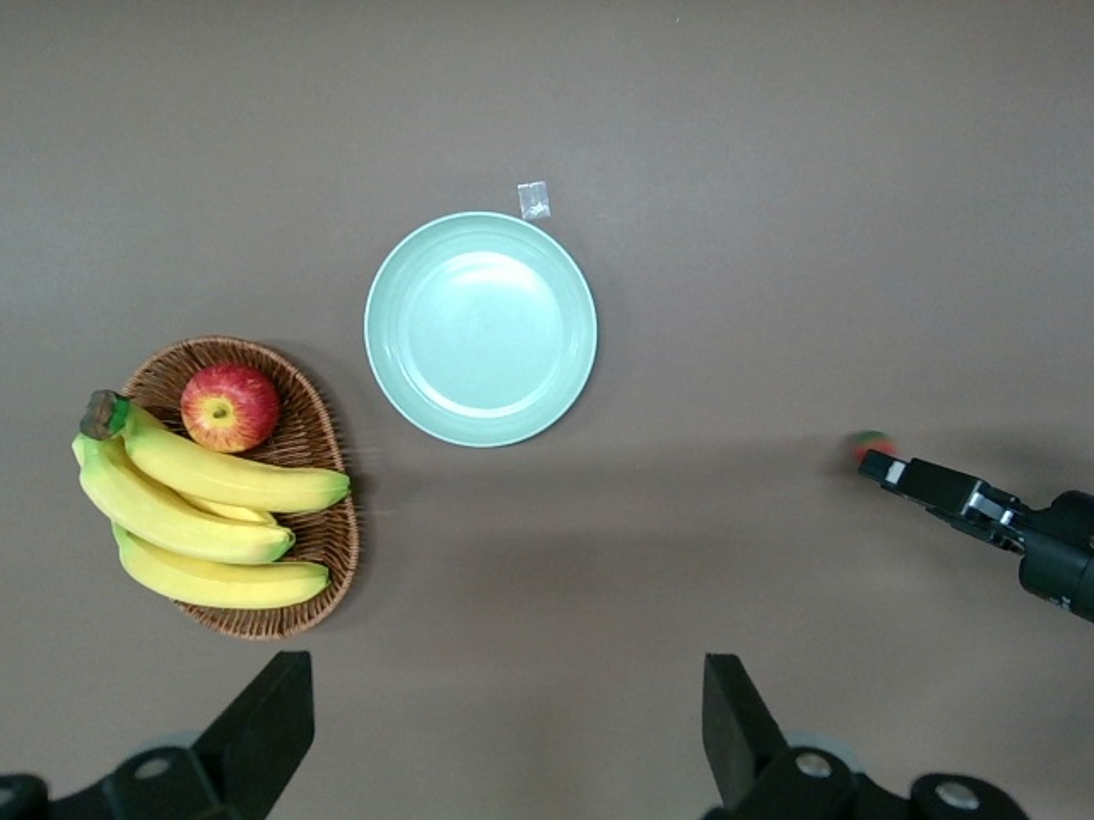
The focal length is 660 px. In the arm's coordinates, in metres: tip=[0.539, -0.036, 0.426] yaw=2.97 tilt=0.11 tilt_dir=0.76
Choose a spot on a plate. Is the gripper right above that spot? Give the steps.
Plate: at (481, 315)
Going straight down, the gripper lands at: (572, 404)
Offset right in the picture ≈ -0.079 m
Offset up in the picture ≈ 0.076 m
Picture right, in the arm's axes = (cos(yaw), sin(yaw)) = (cos(2.97), sin(2.97)) = (-0.985, 0.171)
Picture up, in the arm's axes = (-sin(yaw), cos(yaw)) = (-0.171, -0.985)
Move = offset right · picture right + offset up · picture up = -0.079 · (-0.985, 0.171) + 0.076 · (-0.171, -0.985) = (0.065, -0.088) m
Target = tip + move = (0.539, -0.036) + (0.065, -0.088) = (0.604, -0.124) m
Distance to move = √(0.065² + (-0.088)²) = 0.109 m
Lined up (within 0.02 m)? 0.109 ≥ 0.02, so no
